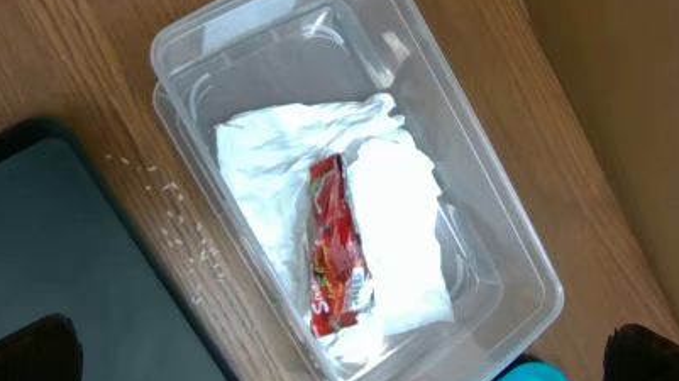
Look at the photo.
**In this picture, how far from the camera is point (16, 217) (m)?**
Roughly 0.399 meters.

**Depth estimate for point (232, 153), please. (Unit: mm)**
Roughly 432 millimeters.

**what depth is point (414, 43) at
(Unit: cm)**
Roughly 40.0 centimeters.

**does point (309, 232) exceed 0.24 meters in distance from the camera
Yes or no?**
Yes.

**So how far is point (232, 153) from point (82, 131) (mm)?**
Roughly 114 millimeters.

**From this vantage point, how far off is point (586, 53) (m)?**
Roughly 0.525 meters.

